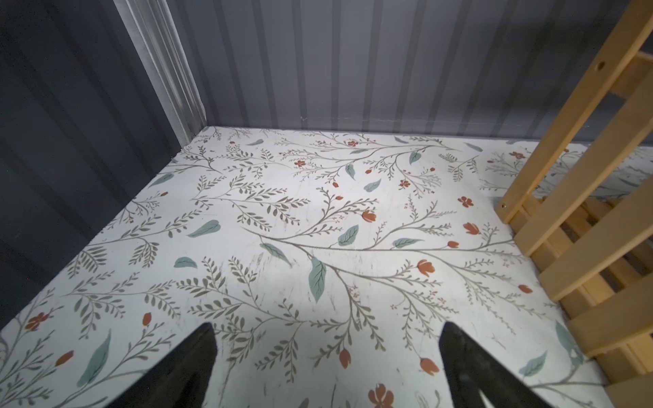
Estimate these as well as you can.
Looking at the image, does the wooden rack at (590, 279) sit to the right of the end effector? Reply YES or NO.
YES
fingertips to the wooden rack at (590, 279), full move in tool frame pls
194 millimeters right / 34 millimeters down / 63 millimeters forward
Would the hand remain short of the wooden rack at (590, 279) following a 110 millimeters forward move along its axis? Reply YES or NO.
NO
